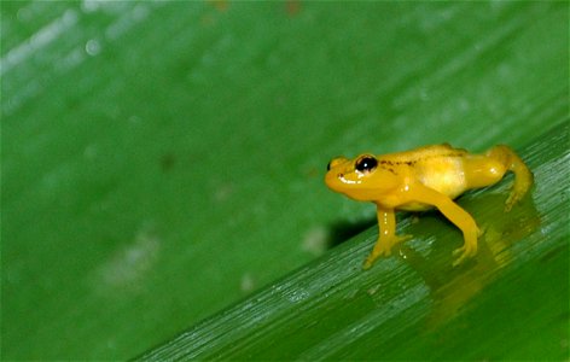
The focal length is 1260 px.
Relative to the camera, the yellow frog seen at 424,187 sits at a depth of 14.4 centimeters.
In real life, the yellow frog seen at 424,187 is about 2.3 centimeters long.
